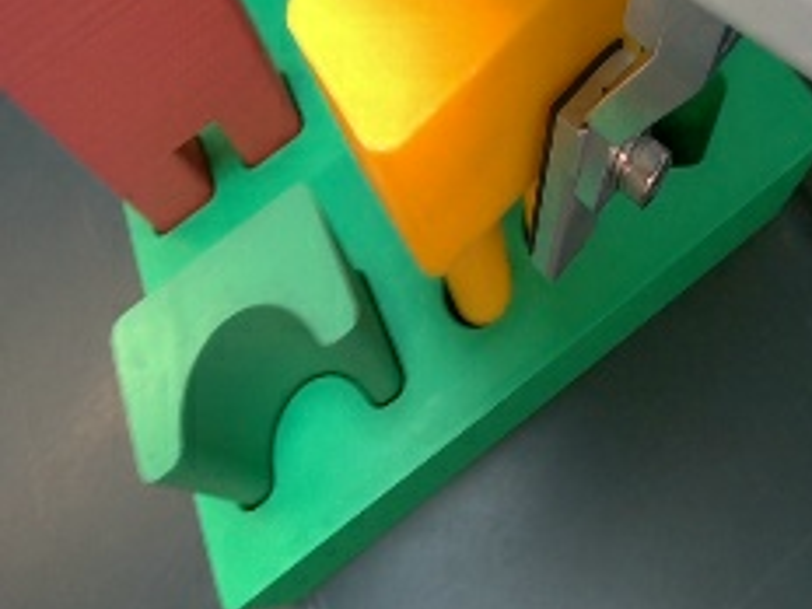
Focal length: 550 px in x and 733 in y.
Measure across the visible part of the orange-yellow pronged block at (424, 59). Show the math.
Real span ~ 5.7 cm
Opposite edges: (291, 5), (546, 110)
Apparent span = sqrt((546 - 291)**2 + (110 - 5)**2) = 276 px
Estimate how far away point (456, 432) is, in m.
0.170
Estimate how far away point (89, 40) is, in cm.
14.8
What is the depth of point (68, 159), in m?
0.292
